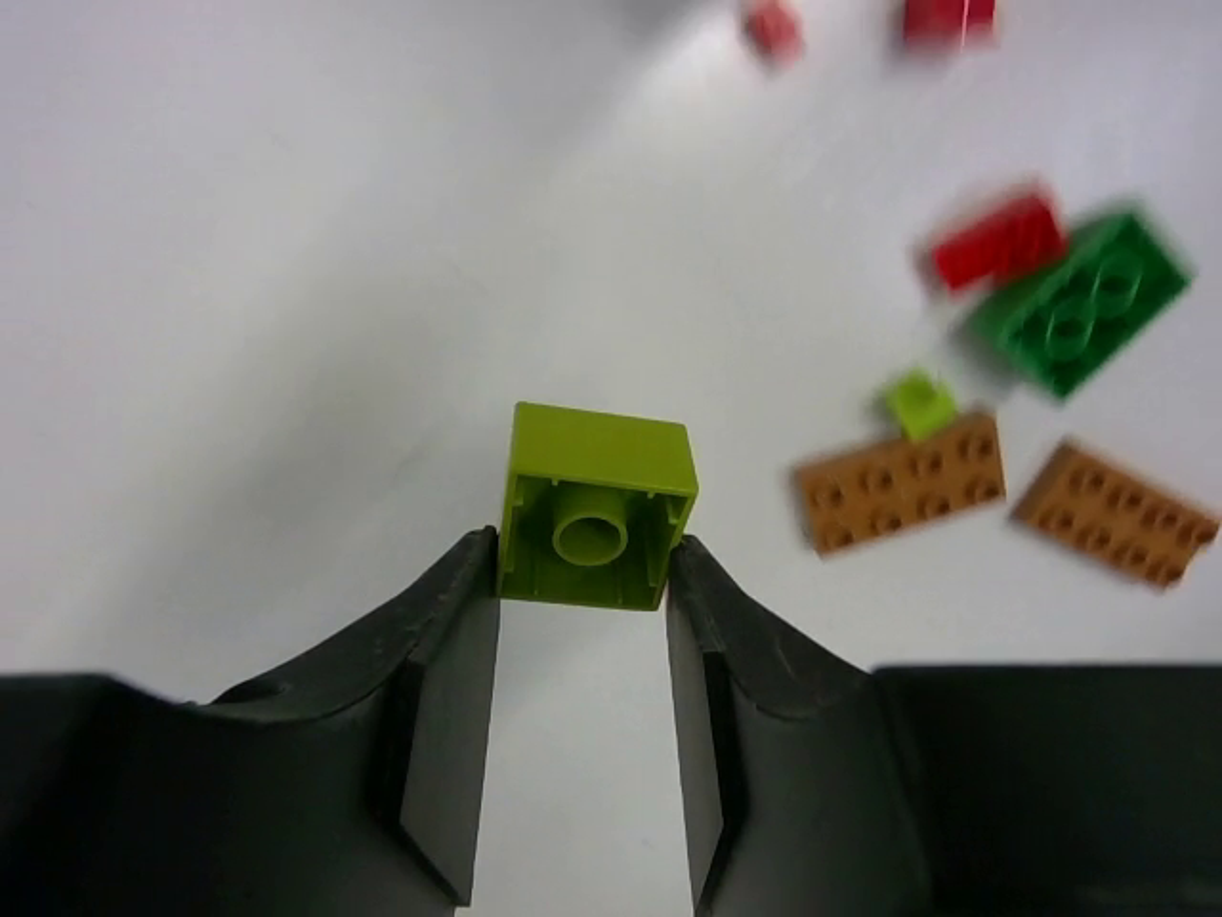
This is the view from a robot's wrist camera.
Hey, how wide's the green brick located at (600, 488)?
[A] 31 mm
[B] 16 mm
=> A
